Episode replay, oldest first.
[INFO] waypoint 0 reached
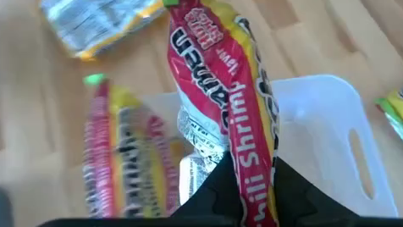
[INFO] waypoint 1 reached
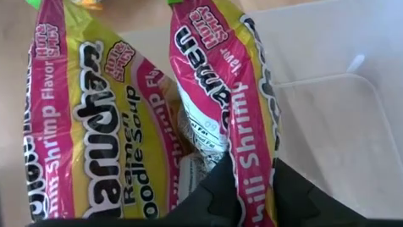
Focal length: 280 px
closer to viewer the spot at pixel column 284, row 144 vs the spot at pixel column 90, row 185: the spot at pixel column 90, row 185
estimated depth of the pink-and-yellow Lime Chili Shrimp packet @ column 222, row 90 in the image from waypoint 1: 84mm
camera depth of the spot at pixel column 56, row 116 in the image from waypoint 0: 305mm
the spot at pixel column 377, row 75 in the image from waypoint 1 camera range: 198mm
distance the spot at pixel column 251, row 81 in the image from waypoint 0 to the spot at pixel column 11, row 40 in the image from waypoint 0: 364mm
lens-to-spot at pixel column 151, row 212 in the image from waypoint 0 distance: 163mm
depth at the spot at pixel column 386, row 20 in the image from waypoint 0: 325mm
